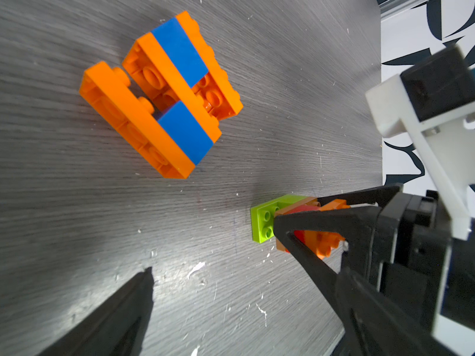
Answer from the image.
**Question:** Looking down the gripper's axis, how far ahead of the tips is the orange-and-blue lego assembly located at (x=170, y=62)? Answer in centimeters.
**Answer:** about 6.2 cm

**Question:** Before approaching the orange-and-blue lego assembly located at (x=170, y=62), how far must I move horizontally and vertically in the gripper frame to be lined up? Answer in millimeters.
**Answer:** left 39 mm, then up 89 mm

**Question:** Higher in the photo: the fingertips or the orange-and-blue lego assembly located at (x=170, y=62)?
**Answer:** the orange-and-blue lego assembly located at (x=170, y=62)

